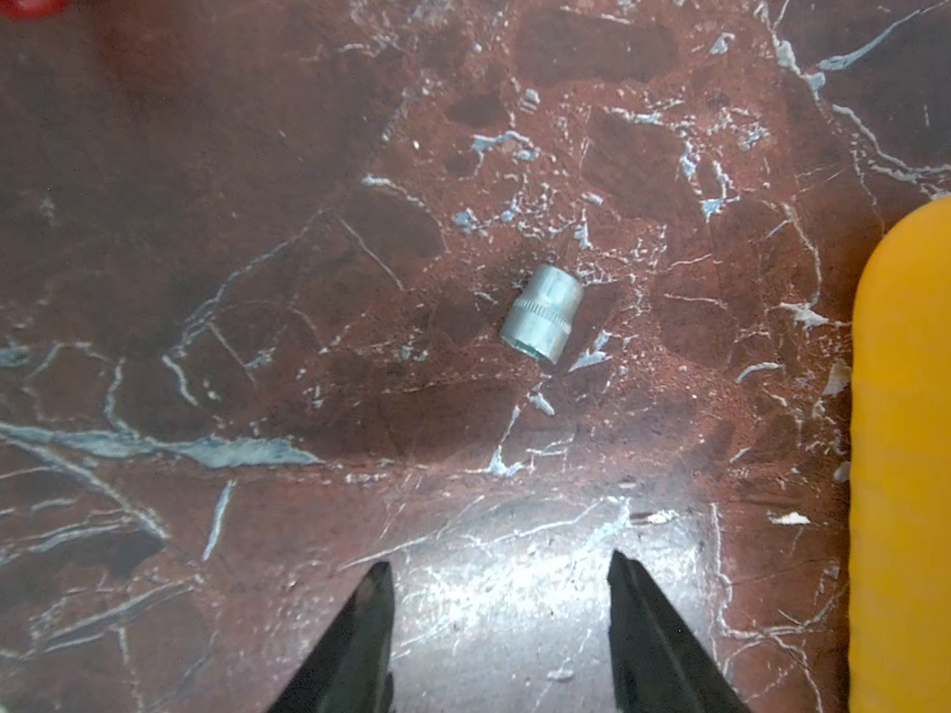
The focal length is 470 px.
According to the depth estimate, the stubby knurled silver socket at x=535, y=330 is 13 cm from the camera.
